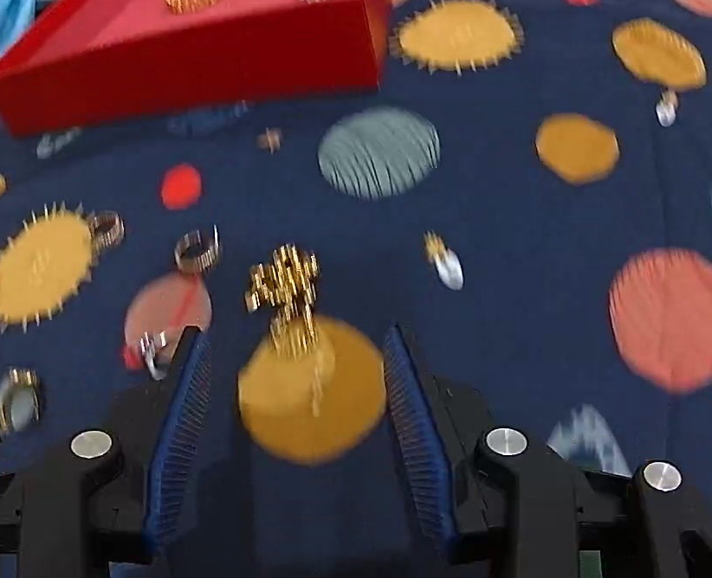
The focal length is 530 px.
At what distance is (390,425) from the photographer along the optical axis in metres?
0.15

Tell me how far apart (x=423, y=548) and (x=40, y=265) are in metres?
0.20

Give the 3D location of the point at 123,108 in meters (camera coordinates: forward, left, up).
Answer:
(0.258, 0.125, 0.096)

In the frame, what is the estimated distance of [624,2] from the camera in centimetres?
25.3

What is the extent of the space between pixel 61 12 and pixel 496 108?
0.31 metres

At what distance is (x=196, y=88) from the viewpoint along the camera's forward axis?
0.798 ft

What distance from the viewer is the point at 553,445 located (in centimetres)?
13.5

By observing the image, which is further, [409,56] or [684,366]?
[409,56]

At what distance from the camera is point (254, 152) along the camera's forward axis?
0.743 feet

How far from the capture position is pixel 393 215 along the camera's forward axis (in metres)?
0.19

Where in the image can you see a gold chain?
[290,295]

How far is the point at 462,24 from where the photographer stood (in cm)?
26.0

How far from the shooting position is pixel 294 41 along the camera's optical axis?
0.22 m

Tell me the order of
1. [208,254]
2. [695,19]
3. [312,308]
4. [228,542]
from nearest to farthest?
[228,542] → [312,308] → [208,254] → [695,19]

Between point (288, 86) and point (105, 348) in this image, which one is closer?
point (105, 348)

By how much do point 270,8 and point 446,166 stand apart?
0.10 m

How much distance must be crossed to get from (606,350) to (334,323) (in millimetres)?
85

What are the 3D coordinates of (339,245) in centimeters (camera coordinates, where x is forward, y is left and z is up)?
(19.0, 0.6, 1.5)
